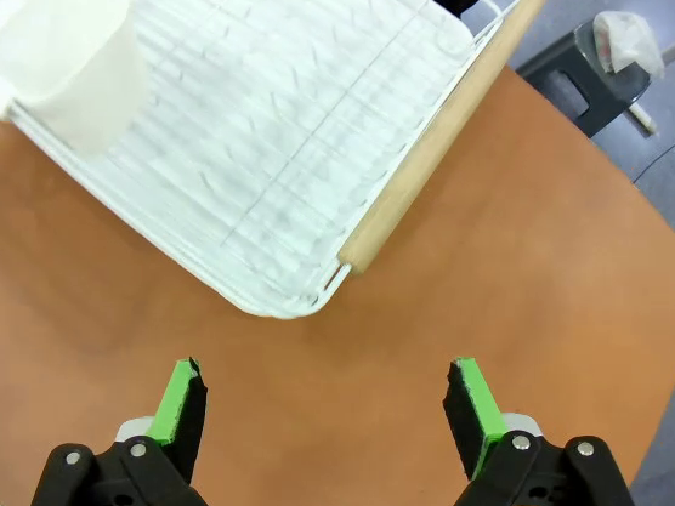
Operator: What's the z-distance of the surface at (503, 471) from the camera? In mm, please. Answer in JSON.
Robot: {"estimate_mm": 83}
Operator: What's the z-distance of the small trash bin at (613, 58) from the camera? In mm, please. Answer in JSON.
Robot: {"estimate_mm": 925}
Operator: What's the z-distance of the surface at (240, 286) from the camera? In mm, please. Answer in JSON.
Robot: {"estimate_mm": 307}
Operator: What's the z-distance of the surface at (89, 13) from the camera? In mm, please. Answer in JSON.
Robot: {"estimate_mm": 166}
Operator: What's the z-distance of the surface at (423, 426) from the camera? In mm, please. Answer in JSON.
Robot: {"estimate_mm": 314}
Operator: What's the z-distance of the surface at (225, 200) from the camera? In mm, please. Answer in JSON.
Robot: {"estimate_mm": 312}
